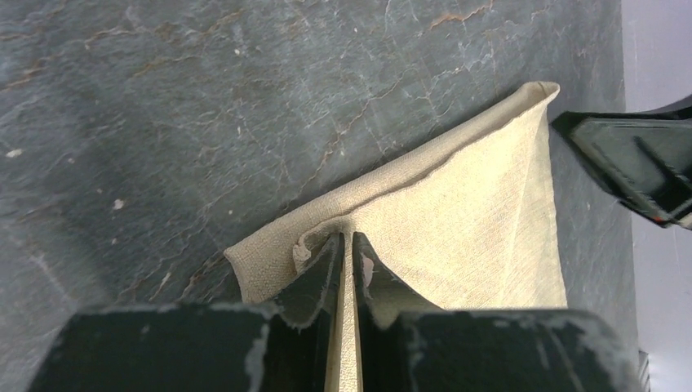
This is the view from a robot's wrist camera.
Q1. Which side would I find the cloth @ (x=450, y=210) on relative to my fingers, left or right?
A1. right

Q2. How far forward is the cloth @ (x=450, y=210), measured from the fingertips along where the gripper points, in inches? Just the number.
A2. 1.5

